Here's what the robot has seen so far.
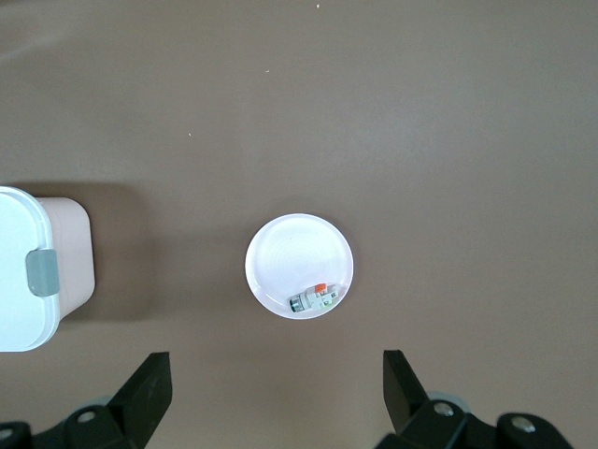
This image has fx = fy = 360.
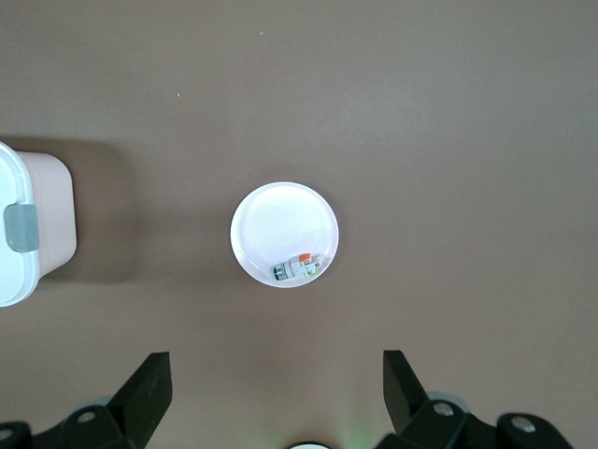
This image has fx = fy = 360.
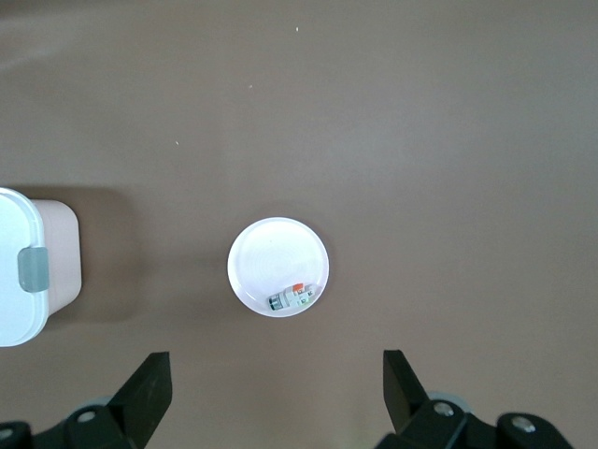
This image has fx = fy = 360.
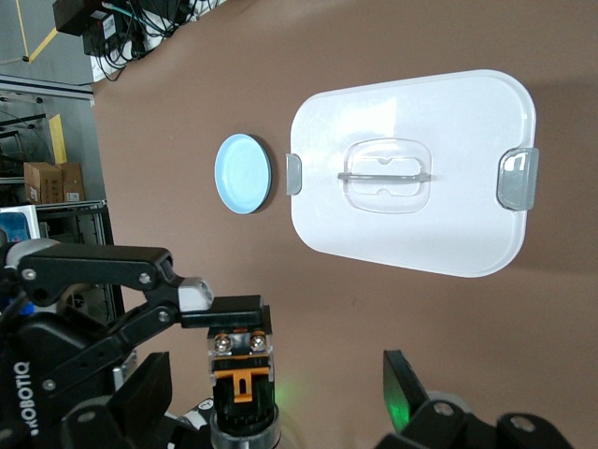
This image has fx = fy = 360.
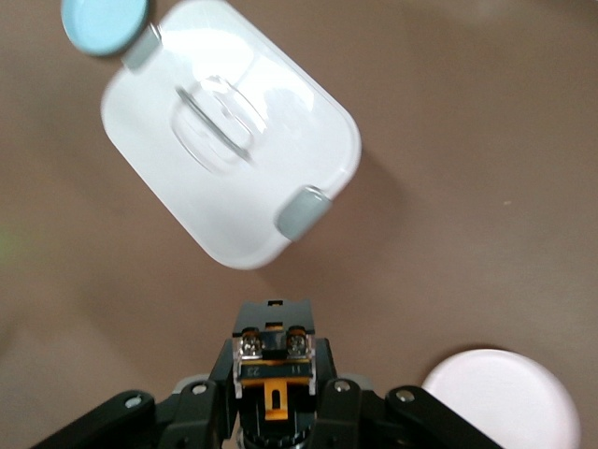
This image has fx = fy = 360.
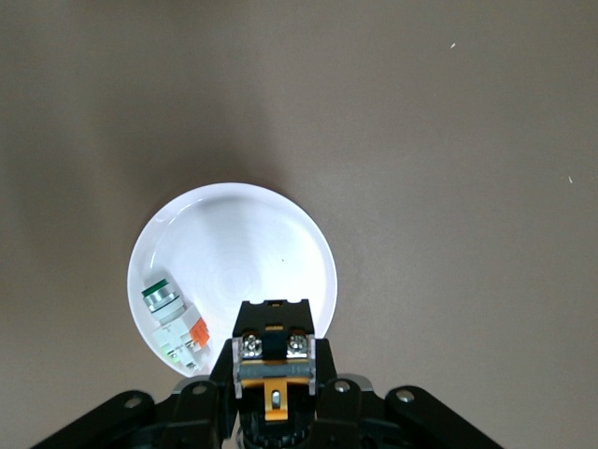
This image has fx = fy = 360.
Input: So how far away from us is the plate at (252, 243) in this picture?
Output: It's 0.329 m away.
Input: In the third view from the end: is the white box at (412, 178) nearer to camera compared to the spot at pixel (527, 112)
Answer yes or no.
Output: no
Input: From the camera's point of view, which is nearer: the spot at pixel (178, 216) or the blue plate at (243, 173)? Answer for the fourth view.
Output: The blue plate at (243, 173), I think.
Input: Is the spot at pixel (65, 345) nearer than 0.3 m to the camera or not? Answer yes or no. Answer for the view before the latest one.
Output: no
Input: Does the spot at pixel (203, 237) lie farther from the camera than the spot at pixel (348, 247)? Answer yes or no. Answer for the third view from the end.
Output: yes
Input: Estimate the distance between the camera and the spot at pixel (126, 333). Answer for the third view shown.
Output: About 0.692 m.
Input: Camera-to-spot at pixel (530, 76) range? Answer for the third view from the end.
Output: About 0.492 m from the camera.
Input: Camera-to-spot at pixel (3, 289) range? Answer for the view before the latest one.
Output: Roughly 0.707 m.
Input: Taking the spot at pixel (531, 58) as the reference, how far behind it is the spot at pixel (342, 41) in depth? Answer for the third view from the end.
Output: The spot at pixel (342, 41) is farther by 0.169 m.
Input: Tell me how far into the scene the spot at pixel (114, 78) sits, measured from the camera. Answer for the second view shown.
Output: Close to 0.592 m.
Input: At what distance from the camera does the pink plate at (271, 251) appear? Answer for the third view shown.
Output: Somewhere near 0.671 m.
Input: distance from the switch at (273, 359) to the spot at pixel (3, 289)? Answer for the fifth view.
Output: It's about 0.826 m.
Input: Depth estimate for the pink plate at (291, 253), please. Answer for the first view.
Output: The depth is 0.628 m.
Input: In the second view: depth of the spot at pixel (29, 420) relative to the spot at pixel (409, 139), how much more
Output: Roughly 0.125 m.
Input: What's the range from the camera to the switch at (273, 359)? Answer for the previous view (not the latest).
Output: That's 0.123 m.
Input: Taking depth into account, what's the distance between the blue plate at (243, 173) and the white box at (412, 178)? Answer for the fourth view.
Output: Around 0.477 m, point to point.
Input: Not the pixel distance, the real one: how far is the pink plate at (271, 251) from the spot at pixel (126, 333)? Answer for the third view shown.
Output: Roughly 0.325 m in a straight line.
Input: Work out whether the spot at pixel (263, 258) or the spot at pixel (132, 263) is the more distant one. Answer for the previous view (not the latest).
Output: My answer is the spot at pixel (132, 263).
